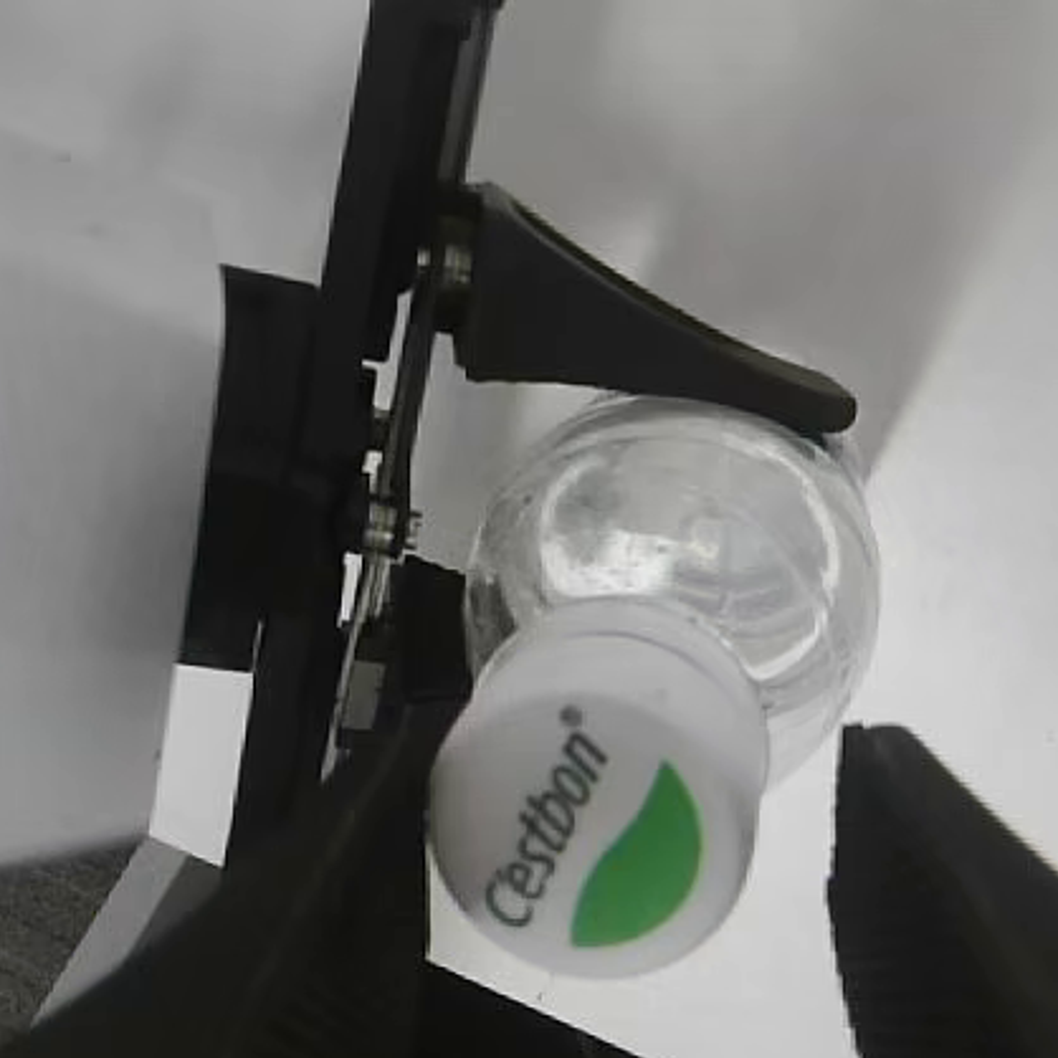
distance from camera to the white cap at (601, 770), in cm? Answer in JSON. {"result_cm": 11.2}
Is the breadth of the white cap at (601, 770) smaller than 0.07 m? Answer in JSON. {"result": true}
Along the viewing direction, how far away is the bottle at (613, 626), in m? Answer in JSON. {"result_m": 0.121}
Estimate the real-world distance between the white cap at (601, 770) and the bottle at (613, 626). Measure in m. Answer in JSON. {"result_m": 0.016}
